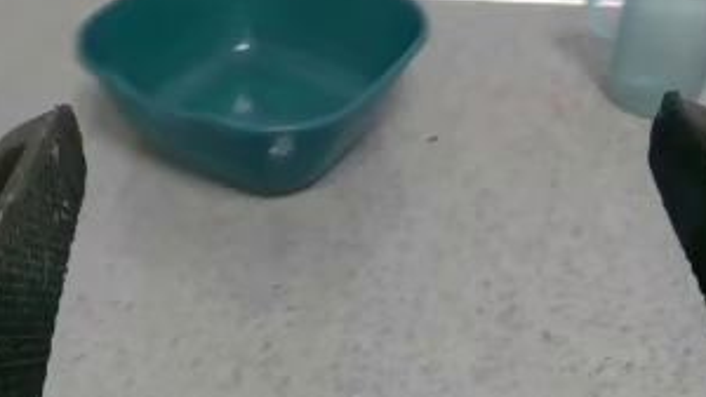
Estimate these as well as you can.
pixel (580, 315) depth estimate: 18 in
pixel (229, 327) to pixel (123, 330) straight line: 2 in
depth reading for pixel (391, 327): 17 in
lens-to-pixel (3, 332) distance: 3 in
camera depth of pixel (8, 355): 3 in
lens-to-pixel (229, 327) distance: 17 in
camera distance difference pixel (123, 330) vs pixel (3, 313): 13 in
